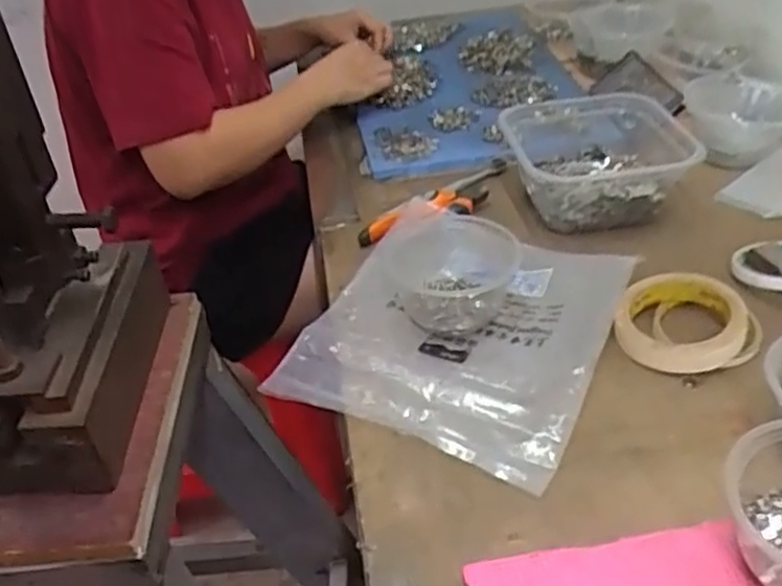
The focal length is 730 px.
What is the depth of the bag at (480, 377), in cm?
61.7
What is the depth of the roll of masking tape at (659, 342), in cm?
59.4
